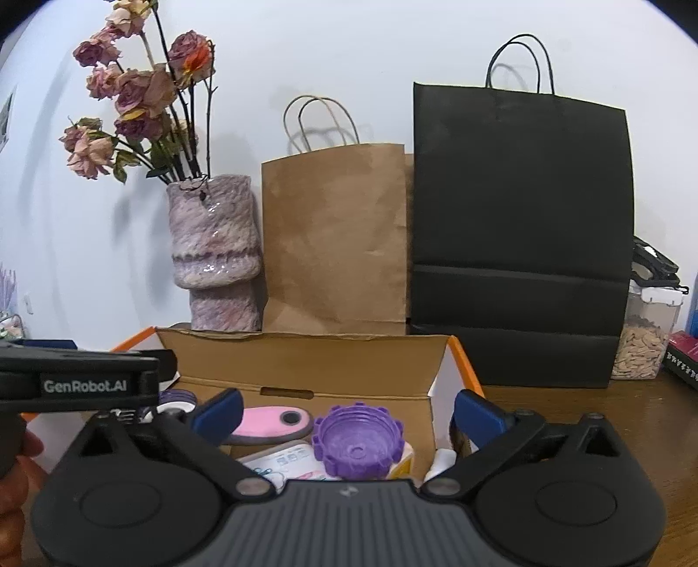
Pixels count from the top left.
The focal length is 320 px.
**which is deeper point (212, 312) or point (449, 274)**
point (212, 312)

**Work out which of point (371, 85) and point (187, 554) is closer to the camera.**
point (187, 554)

**I want to know how far point (289, 442) is from the camera. [m]**
0.198

**What depth does the camera see point (511, 181) at in m?**
0.275

**Check whether the distance from the camera to point (224, 418) exceeds 0.3 meters. Reply YES or NO.**
NO

**How far would I have to move to get from point (371, 85) to point (511, 181) in a straight line in m?**
0.246

**What's the length of the vector from point (187, 554) to point (289, 442) in m?**
0.171

**Checking: how far is point (224, 418) from point (212, 312) in m?**
0.351

